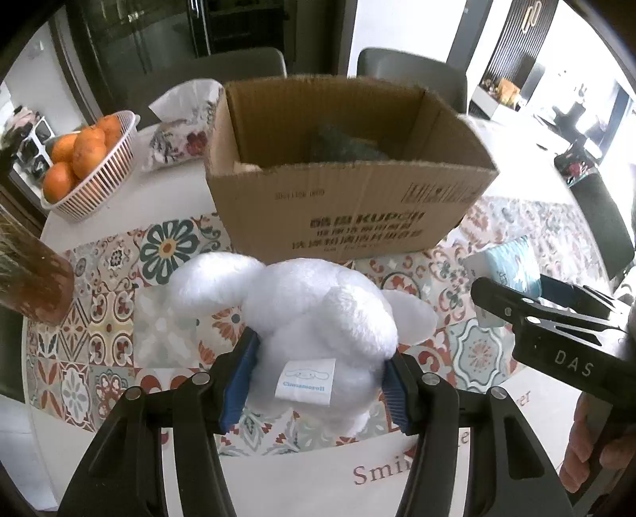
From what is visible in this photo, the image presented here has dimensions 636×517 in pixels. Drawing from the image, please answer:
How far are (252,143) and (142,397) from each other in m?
0.277

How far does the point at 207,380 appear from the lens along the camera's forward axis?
0.072 metres

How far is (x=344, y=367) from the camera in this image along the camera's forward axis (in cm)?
9.0

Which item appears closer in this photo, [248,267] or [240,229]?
[248,267]

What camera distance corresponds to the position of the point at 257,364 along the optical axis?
9.9 cm

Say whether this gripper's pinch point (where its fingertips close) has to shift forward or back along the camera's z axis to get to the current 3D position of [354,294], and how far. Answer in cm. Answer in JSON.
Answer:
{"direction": "back", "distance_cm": 3.0}

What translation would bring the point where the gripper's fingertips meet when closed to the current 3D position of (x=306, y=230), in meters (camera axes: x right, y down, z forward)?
(-0.007, -0.068, 0.069)

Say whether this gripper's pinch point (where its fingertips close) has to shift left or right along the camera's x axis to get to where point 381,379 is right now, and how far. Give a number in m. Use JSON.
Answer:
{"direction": "right", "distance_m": 0.029}

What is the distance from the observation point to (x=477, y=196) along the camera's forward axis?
181mm

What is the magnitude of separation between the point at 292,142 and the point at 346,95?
0.088 metres

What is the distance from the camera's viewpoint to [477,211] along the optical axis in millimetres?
328

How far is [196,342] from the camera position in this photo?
0.764 feet

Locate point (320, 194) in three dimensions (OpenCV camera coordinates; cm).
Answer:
(0.4, -5.1, 15.8)

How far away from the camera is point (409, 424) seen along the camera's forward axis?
61 millimetres

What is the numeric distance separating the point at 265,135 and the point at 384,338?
256mm

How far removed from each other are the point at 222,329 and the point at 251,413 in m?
0.094

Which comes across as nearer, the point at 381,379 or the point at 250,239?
the point at 381,379

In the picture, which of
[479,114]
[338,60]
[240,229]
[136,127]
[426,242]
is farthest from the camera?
[479,114]

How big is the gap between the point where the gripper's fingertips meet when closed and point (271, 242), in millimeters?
104

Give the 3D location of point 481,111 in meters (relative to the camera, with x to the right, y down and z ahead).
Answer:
(1.708, -1.627, 1.661)

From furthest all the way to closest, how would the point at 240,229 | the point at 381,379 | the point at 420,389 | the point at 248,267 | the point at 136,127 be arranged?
1. the point at 136,127
2. the point at 240,229
3. the point at 248,267
4. the point at 381,379
5. the point at 420,389

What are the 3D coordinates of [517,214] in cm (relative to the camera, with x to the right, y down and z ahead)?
(38.6, -10.6, 33.9)

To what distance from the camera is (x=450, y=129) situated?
19.9 centimetres

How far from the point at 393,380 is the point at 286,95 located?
26.1 centimetres

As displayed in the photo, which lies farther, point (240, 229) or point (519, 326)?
point (240, 229)

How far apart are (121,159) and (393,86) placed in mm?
428

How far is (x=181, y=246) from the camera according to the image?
275 millimetres
